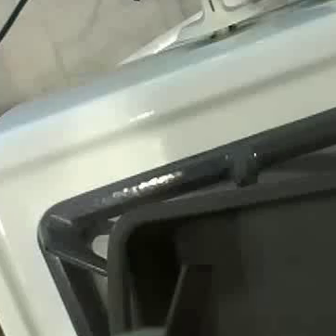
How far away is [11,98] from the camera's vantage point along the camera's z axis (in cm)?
133.8

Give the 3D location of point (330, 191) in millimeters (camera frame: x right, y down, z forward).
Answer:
(80, 11, 327)

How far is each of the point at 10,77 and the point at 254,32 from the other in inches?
39.45

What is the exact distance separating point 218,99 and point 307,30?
0.061 metres

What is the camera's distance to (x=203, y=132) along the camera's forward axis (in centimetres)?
38.6

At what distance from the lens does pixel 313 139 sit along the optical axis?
1.187 ft

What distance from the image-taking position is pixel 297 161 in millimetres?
370

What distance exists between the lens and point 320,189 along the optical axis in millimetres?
318

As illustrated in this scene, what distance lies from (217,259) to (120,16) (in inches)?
37.02

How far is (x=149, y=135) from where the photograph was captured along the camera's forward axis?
394 mm

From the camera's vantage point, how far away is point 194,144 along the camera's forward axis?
1.276 ft

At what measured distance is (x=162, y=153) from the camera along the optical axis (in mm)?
394

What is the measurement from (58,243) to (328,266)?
0.525ft

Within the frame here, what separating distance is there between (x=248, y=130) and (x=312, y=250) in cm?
7.6

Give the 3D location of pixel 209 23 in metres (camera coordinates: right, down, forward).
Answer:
(0.026, -0.089, 0.424)

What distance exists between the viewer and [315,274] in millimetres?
365

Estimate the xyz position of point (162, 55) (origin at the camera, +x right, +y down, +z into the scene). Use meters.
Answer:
(-0.002, -0.069, 0.427)
